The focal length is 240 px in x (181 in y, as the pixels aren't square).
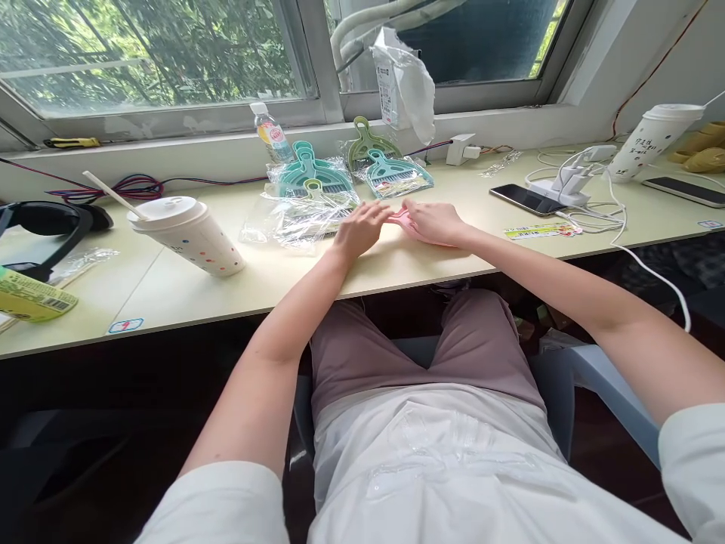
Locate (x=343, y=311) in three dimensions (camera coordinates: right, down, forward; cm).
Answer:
(-4.5, 12.9, 60.5)

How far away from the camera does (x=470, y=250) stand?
1.001 ft

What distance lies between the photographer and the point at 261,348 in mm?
270

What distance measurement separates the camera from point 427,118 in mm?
585

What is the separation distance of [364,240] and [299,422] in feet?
1.408

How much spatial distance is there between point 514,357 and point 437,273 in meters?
0.271

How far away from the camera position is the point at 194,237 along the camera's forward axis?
347 mm

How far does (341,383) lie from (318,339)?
142 mm

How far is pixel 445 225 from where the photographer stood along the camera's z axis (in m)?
0.335

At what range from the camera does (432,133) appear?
2.017 ft

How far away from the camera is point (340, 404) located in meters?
0.394

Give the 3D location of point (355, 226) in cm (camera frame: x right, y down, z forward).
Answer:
(-1.0, -9.0, 36.7)

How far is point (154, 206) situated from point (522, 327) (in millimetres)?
1183

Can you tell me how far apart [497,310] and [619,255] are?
2.338 feet

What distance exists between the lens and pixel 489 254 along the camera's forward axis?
0.292 m

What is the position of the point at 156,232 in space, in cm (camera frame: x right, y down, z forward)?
(-25.2, -6.4, 32.1)

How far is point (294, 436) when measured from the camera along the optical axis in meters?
0.420

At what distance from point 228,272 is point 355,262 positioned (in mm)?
215
